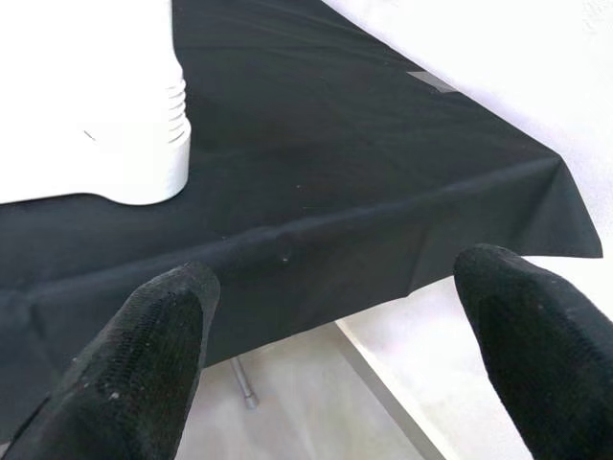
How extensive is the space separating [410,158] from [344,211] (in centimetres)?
12.4

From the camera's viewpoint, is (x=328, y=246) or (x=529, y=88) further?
(x=529, y=88)

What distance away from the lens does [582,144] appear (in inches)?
19.19

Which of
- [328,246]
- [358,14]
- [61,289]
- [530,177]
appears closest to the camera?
[61,289]

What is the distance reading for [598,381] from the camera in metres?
0.059

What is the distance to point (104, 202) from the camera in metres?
0.248

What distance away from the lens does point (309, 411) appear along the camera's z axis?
0.914 meters

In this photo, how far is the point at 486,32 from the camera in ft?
1.807

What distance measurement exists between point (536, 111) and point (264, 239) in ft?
1.502

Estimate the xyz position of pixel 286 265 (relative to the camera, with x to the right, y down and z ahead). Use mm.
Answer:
(-15, 26, 271)

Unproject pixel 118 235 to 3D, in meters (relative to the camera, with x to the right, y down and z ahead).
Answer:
(-0.114, 0.004, 0.232)

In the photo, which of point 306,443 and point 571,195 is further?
point 306,443

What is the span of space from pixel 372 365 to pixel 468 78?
739mm

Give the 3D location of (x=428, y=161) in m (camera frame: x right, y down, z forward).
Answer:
(0.119, -0.066, 0.385)

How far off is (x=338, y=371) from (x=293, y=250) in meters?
0.822

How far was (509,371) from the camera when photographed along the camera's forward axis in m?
0.077

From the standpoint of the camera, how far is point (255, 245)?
0.829 feet

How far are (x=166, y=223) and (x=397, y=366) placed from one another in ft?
2.747

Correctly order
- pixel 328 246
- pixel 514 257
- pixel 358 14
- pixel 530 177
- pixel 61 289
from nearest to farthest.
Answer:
pixel 514 257 < pixel 61 289 < pixel 328 246 < pixel 530 177 < pixel 358 14

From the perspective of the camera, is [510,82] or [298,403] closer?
[510,82]

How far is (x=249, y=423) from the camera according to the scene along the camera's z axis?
87.0 cm

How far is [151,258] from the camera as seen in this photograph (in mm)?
224

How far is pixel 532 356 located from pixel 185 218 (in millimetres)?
220
